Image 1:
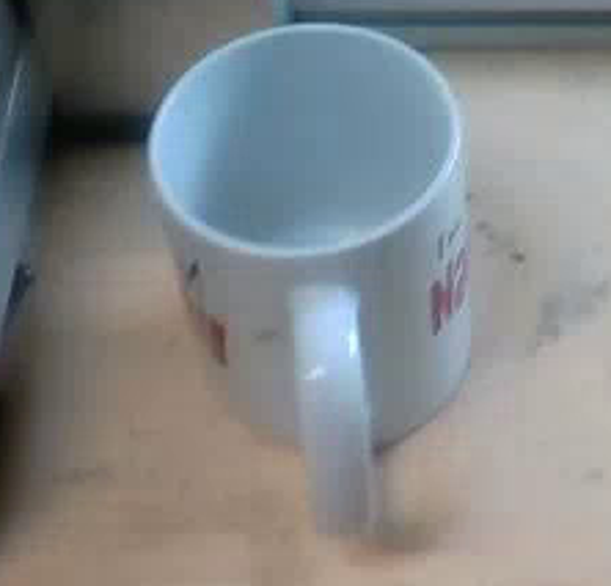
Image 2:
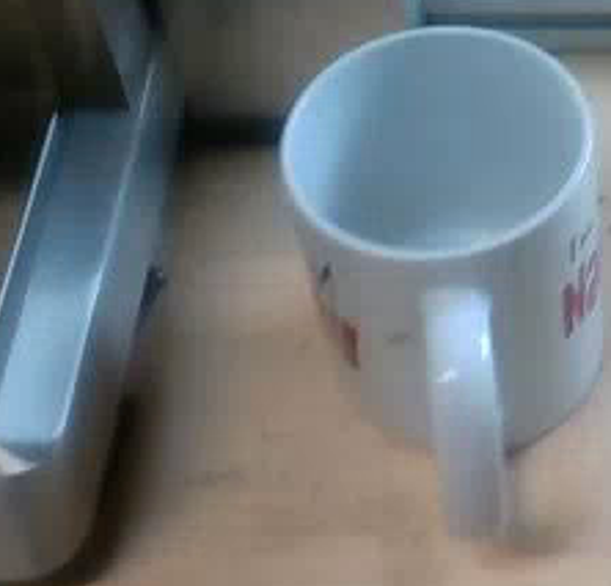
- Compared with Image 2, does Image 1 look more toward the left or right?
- right
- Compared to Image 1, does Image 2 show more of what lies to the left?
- yes
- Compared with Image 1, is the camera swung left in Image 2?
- yes
